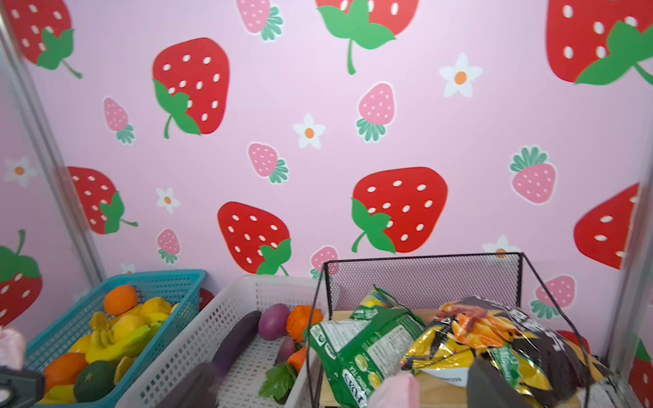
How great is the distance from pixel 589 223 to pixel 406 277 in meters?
0.331

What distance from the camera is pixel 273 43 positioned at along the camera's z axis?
1.831 feet

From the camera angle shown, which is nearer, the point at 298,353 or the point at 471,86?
the point at 471,86

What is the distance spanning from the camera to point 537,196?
0.516m

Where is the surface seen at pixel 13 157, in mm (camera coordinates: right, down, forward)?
(-695, -97, 725)

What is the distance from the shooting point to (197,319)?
62.5 centimetres

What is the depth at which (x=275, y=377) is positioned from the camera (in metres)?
0.528

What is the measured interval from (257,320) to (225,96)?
0.446m

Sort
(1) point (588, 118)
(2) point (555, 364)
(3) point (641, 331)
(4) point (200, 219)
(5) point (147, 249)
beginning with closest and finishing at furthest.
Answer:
(2) point (555, 364)
(1) point (588, 118)
(3) point (641, 331)
(4) point (200, 219)
(5) point (147, 249)

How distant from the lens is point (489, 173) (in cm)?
52.6

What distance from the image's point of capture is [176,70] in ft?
2.066

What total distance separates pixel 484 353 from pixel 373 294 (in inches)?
6.52

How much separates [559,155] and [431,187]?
0.203 meters

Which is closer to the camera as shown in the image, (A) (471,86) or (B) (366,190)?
(A) (471,86)

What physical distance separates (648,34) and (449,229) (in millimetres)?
379

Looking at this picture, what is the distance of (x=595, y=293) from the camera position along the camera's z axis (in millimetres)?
539

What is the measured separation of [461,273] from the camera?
46.3cm

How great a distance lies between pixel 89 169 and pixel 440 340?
0.858 meters

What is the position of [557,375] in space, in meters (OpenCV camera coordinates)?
(0.223, 0.155, 0.291)

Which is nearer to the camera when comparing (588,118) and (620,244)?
(588,118)

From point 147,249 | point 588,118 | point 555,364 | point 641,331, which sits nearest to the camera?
point 555,364

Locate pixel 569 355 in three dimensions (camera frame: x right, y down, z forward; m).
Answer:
(0.248, 0.145, 0.307)

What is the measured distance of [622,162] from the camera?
46.4 centimetres
